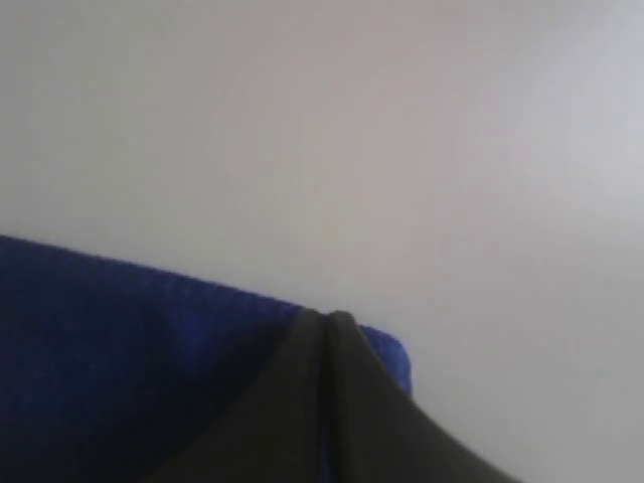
(1) From this vantage point, how far off is the surface at (409,146)? Measure in metres. Reply in plain English.
Solution: Approximately 0.130 m.
(2) How far is the surface at (621,383) to the surface at (57,129)? Measure in metres. Reply in plain English.
Solution: Approximately 0.157 m.
(3) depth of the surface at (621,383)
Measure in metres. Reply in plain English.
Solution: Looks like 0.135 m.
(4) Along the viewing direction, how far away is the surface at (535,387)? Measure in metres. Reply in plain English.
Solution: Maybe 0.131 m.
(5) Is distance camera to the surface at (540,235) smaller than 0.06 m? Reply YES or NO.
Solution: NO
